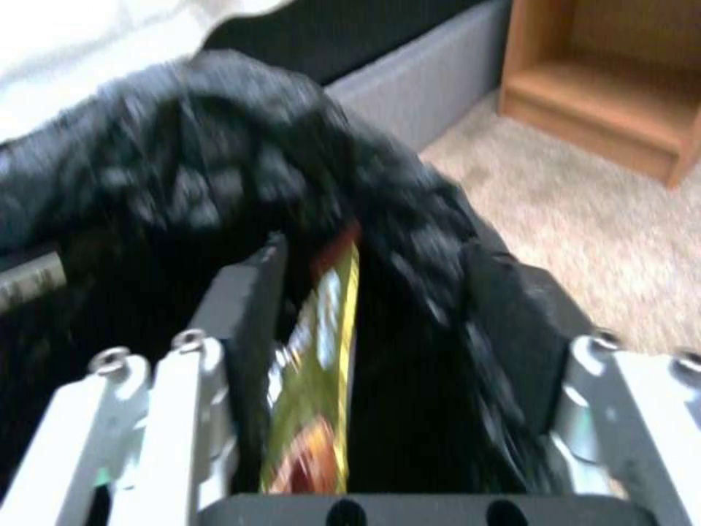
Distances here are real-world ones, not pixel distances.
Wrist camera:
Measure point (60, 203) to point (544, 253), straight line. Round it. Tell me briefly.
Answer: Straight-line distance, point (60, 203) to point (544, 253): 65 cm.
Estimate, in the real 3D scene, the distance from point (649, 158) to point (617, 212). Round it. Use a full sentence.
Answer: As the crow flies, point (649, 158) to point (617, 212) is 15 cm.
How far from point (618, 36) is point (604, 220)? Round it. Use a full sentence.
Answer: Point (604, 220) and point (618, 36) are 48 cm apart.
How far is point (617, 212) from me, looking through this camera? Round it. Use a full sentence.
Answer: The z-distance from the camera to point (617, 212) is 66 cm.
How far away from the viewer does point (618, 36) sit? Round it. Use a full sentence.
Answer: The distance between the camera and point (618, 36) comes out to 88 cm.
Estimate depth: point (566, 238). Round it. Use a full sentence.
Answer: Point (566, 238) is at a depth of 63 cm.
